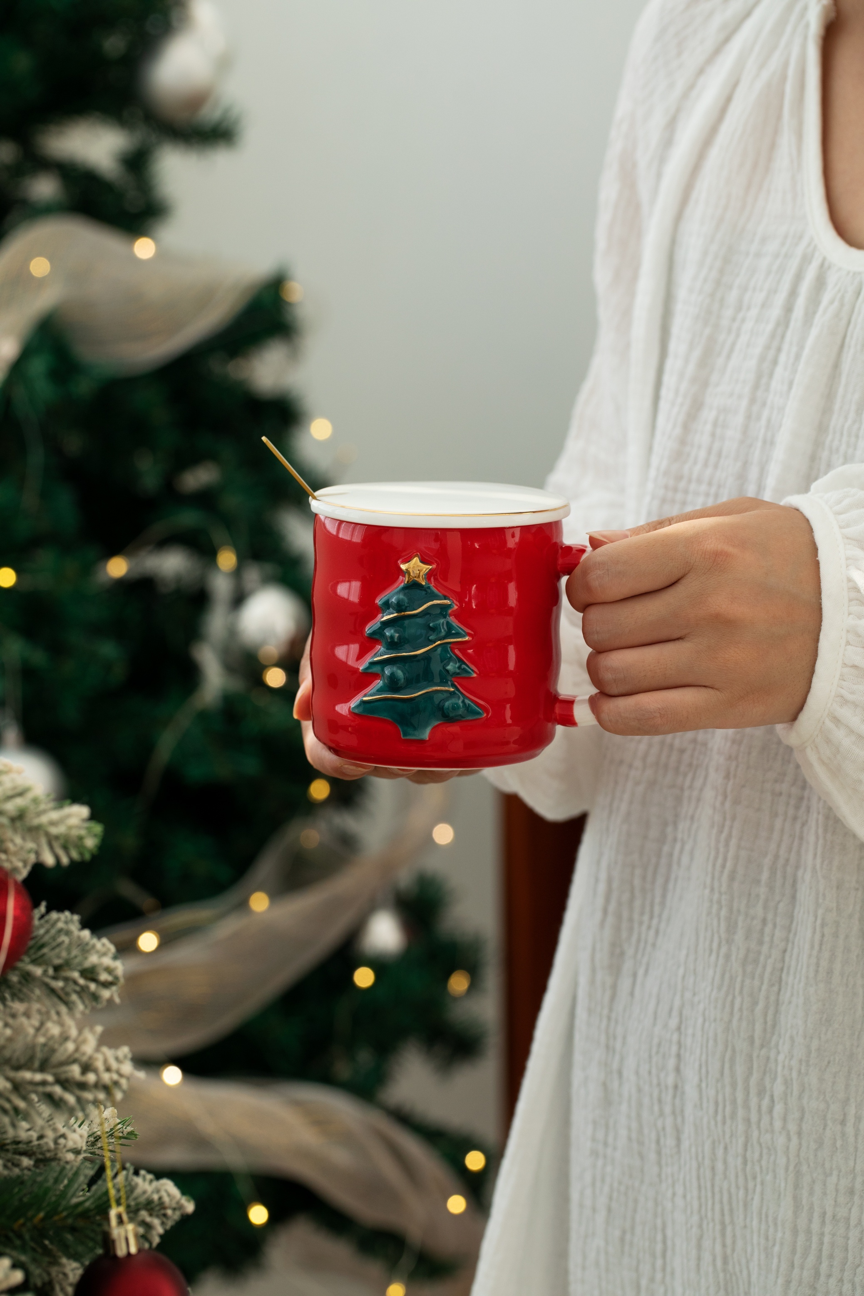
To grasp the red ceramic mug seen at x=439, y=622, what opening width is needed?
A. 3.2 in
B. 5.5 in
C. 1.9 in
A
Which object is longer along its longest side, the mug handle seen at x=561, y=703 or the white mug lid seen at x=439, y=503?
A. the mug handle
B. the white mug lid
B
